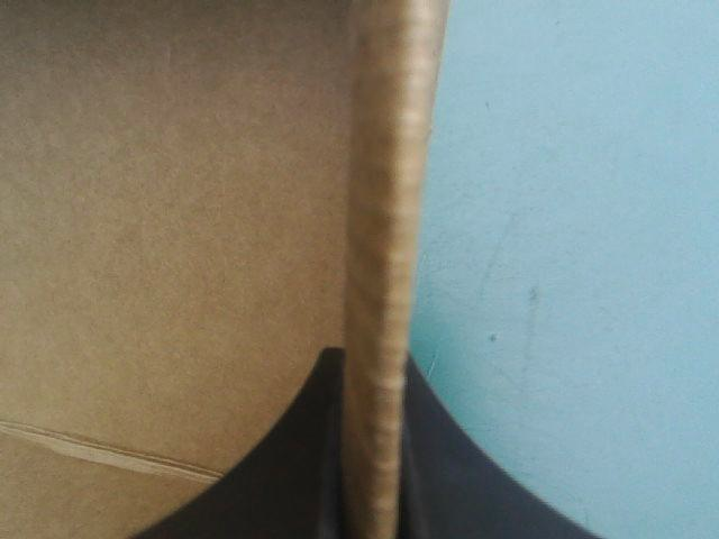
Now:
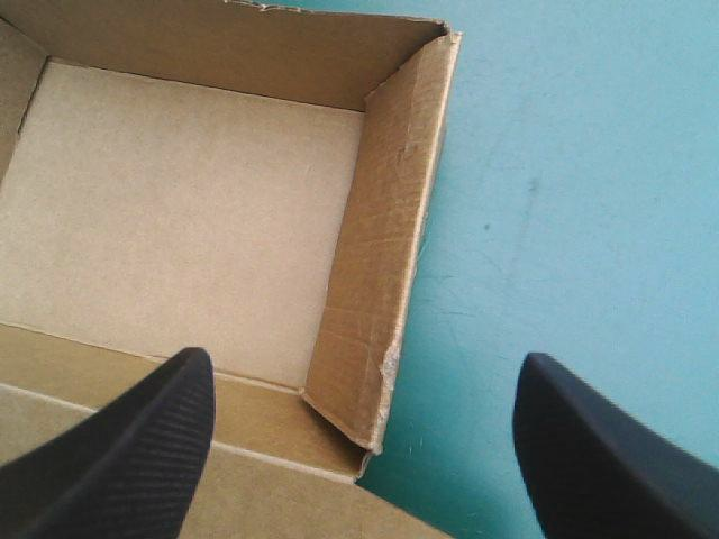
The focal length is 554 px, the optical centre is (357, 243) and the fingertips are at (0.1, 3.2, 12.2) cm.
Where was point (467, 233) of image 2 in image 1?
[475, 345]
